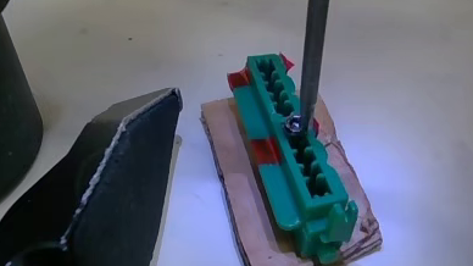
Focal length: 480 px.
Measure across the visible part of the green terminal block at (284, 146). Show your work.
True size ≈ 4.7 cm
Opposite edges: (246, 63), (337, 259)
Size in pixels = √((337 − 246)² + (259 − 63)²) = 216 px
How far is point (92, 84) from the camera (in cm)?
12.7
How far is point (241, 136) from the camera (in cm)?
11.3
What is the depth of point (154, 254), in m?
0.092
